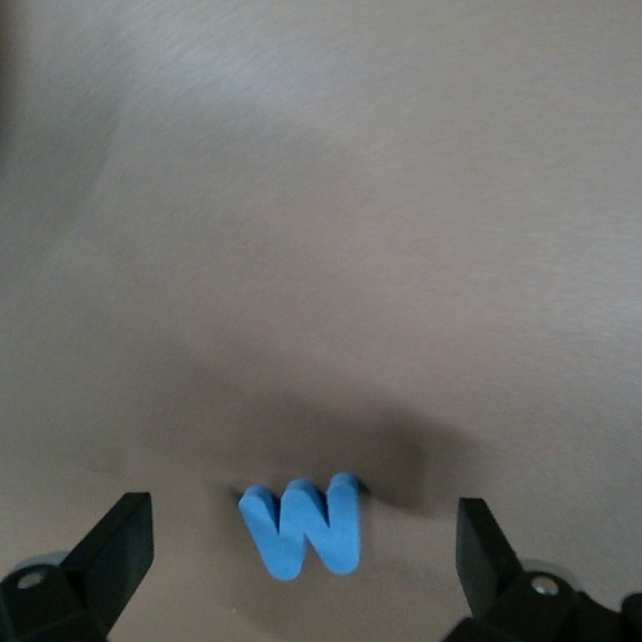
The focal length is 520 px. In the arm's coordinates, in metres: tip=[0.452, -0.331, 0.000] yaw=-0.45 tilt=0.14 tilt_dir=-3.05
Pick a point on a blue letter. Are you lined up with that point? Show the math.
Blue letter: at (282, 535)
Spot straight below the gripper: (306, 521)
Error right in the picture ≈ -0.008 m
Error up in the picture ≈ -0.006 m
Picture right, in the arm's axes = (cos(yaw), sin(yaw)) = (cos(-0.45), sin(-0.45)) = (0.900, -0.435)
Picture up, in the arm's axes = (-sin(yaw), cos(yaw)) = (0.435, 0.900)
Move = error right × picture right + error up × picture up = -0.008 × (0.900, -0.435) + (-0.006) × (0.435, 0.900) = (-0.010, -0.002) m
Target = tip + move = (0.452, -0.331) + (-0.010, -0.002) = (0.442, -0.333) m
Distance to move = √((-0.010)² + (-0.002)²) = 0.010 m
Lined up (within 0.02 m)? 0.010 < 0.02, so yes
